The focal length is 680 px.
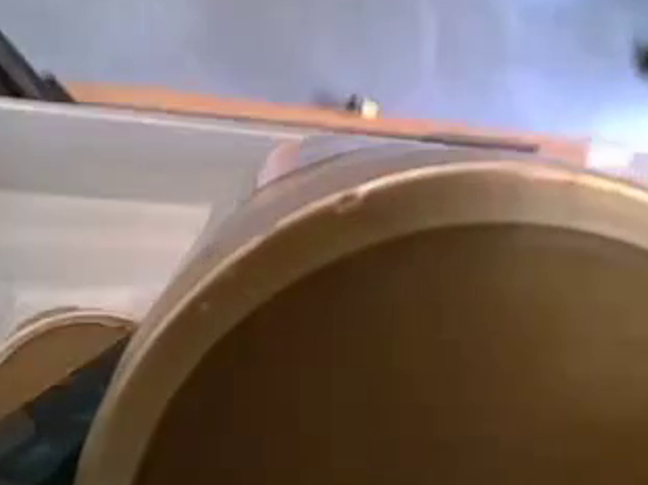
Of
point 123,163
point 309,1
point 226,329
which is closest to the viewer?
point 226,329

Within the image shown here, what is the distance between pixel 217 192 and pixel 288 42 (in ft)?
3.350

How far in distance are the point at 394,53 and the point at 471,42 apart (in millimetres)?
182

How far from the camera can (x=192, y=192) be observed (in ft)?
0.897

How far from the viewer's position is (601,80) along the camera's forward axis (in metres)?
1.476

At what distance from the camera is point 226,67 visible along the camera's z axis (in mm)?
1179

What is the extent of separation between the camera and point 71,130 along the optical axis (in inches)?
8.66

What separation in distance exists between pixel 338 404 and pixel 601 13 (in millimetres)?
1666

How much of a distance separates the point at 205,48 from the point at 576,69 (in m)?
0.797

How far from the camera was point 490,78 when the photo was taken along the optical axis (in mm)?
1380

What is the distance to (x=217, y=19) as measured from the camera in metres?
1.195

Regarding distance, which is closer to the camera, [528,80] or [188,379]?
[188,379]

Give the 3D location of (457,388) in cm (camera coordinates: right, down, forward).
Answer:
(1.2, 1.3, 6.3)

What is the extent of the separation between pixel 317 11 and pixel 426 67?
0.238 metres

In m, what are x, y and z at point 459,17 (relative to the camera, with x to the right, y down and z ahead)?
(0.274, -0.459, 1.389)

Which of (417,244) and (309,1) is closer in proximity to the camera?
(417,244)

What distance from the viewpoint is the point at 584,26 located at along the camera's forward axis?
4.908 ft

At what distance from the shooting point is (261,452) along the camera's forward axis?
6.3 centimetres

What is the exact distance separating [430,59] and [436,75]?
0.117 feet

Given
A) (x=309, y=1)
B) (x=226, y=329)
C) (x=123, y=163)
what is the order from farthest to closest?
(x=309, y=1) → (x=123, y=163) → (x=226, y=329)

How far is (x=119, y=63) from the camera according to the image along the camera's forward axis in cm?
110.5

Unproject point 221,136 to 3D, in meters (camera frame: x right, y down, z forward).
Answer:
(-0.036, -0.037, 0.234)

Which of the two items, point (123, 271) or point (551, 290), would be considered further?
point (123, 271)
